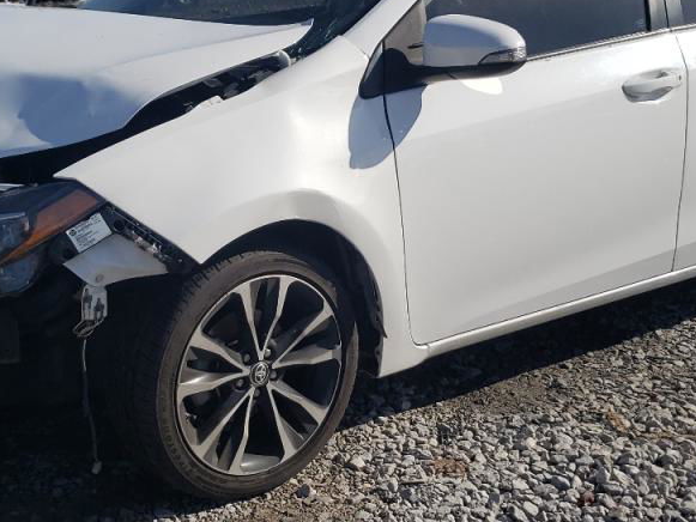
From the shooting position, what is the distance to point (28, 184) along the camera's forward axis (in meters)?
3.36

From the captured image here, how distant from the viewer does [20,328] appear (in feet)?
10.5

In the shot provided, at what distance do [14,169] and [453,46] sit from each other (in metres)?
1.34

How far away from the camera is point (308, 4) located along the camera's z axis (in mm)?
4144

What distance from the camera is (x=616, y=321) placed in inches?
206

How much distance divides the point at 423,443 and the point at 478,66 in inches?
50.0

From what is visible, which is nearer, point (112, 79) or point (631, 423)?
point (112, 79)

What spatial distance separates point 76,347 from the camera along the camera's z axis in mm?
3360

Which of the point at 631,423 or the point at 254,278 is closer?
the point at 254,278

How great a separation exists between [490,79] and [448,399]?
122 cm

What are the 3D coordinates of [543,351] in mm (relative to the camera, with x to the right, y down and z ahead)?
(786, 364, 4892)

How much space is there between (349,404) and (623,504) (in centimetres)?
107

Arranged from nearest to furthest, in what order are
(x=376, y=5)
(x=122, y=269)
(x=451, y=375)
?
(x=122, y=269) < (x=376, y=5) < (x=451, y=375)

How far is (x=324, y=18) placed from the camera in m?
3.92

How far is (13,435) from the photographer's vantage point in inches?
160

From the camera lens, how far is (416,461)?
3.95 m

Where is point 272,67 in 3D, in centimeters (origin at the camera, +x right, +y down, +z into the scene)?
(-23, -58, 362)

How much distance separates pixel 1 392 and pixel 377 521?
1.15 m

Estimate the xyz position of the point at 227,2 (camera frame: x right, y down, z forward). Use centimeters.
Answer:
(-45, -95, 442)

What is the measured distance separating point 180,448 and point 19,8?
6.39 ft

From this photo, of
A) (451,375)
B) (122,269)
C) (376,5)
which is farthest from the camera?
(451,375)

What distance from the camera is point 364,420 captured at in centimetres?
427
